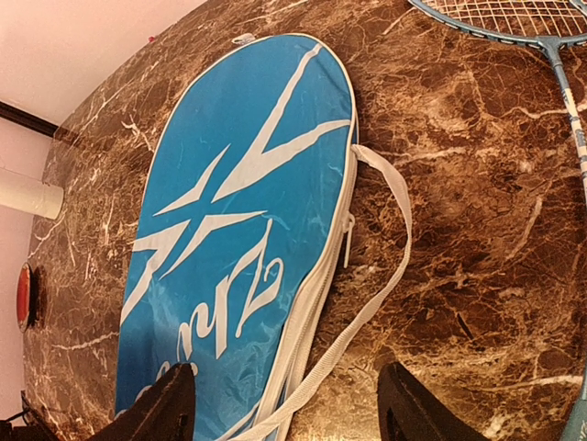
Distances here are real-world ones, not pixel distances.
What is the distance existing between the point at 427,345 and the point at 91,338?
39.1cm

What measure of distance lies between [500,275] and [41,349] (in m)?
0.700

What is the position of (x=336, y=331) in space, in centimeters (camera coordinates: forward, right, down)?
(18.4, 3.1, 6.8)

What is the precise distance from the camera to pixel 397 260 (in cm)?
17.5

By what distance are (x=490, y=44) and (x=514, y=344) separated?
0.196m

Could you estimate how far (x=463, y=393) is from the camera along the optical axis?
0.444ft

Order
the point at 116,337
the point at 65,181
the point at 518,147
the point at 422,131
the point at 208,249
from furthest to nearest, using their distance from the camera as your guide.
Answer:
the point at 65,181
the point at 116,337
the point at 208,249
the point at 422,131
the point at 518,147

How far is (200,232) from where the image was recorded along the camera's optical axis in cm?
23.8

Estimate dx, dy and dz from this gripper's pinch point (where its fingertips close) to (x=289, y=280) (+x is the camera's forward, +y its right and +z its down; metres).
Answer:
(0.092, 0.002, -0.016)

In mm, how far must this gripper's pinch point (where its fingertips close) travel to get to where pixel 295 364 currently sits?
92

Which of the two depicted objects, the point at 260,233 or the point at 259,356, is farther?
the point at 260,233

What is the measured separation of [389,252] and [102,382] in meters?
0.365

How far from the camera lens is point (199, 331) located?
214mm

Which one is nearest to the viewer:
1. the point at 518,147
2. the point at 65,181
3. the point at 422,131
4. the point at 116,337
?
the point at 518,147

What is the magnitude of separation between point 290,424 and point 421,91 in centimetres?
24.3

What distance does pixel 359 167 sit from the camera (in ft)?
0.662

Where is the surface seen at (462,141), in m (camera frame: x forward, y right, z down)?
(0.168, 0.109, -0.048)

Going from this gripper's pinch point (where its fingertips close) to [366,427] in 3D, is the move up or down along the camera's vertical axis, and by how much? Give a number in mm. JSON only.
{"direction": "down", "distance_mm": 72}

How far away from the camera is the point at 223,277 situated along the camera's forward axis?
0.705ft

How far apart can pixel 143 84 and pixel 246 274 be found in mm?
366

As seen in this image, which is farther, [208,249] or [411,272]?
[208,249]

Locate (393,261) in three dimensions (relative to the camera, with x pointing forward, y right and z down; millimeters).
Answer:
(176, 64, 23)

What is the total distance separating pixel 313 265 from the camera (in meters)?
0.180

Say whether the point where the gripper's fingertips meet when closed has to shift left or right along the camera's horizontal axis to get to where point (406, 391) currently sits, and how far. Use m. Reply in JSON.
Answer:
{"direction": "right", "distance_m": 0.033}

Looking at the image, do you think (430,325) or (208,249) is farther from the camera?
(208,249)

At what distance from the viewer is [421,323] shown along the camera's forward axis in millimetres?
159

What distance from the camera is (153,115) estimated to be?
36.4 centimetres
